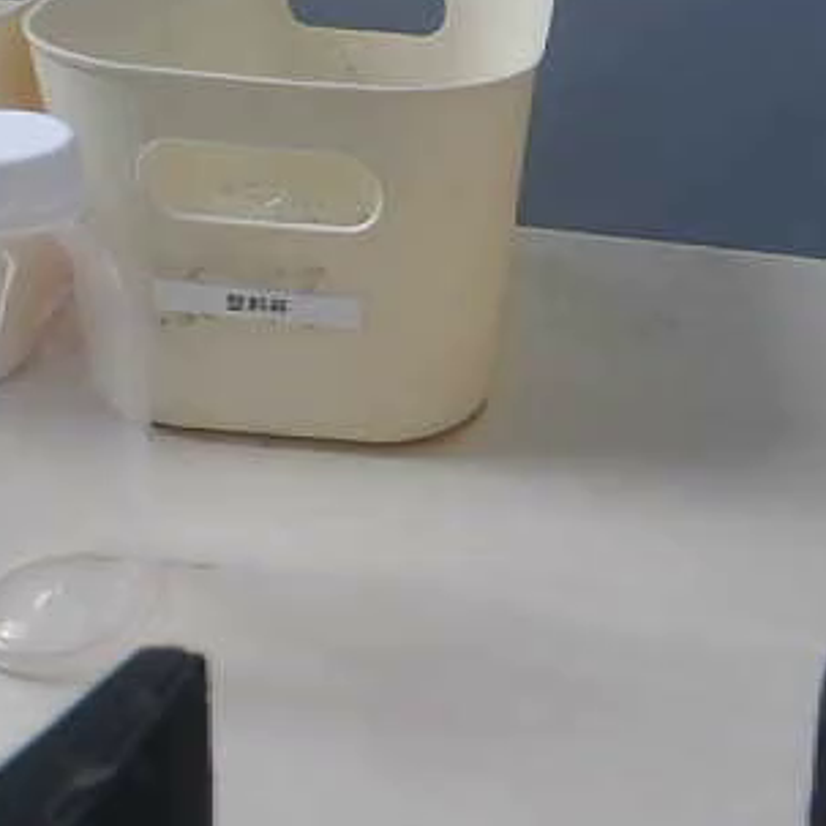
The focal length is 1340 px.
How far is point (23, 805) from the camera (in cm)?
8.7
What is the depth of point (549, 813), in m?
0.355
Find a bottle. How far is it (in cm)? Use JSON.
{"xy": [25, 325], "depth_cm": 33.6}
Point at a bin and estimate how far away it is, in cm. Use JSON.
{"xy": [303, 143], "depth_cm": 42.6}
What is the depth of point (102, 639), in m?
0.392
